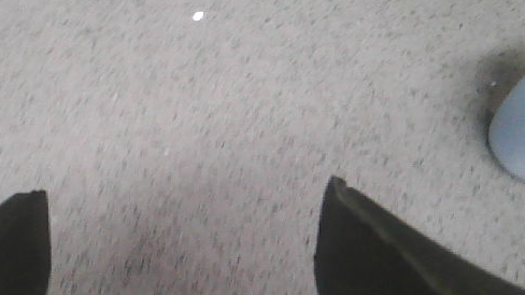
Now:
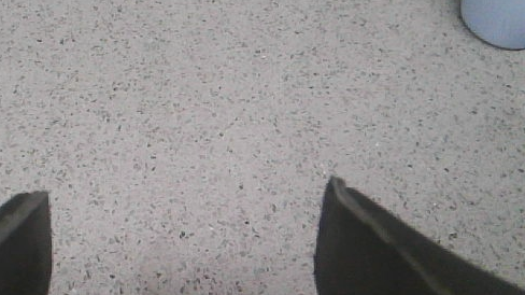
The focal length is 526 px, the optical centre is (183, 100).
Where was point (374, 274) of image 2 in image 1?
on the gripper
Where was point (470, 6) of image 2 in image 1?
[500, 144]
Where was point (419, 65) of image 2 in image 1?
[445, 213]
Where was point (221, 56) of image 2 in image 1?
[236, 220]
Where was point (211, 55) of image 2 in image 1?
[226, 219]
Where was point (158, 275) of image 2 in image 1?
out of view
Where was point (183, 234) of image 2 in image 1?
out of view
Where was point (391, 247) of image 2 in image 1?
on the gripper
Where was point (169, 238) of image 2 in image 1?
out of view
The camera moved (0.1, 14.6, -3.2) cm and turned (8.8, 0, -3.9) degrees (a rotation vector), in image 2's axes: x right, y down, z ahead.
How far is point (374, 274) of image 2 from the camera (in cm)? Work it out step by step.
Match in image 1: it moves with the camera, so can't triangulate
Depth by eye ≈ 9.0 cm
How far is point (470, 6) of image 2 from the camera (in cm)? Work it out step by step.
Match in image 1: (500, 144)
Lens distortion: small
Corrected for the turn = (500, 144) rotated by (-8.8, 0, 3.9) degrees = (502, 249)
Disparity in y = 249 − 6 = 243 px
Pixels from centre = 249 − 100 = 149 px
Depth = (focal length × move down − pixels from centre × move ahead) ÷ disparity = (526 × 14.6 − 149 × (-3.2)) ÷ 243 = (7679.6 − (-476.8)) ÷ 243 = 8156.4 ÷ 243 = 33.6 cm
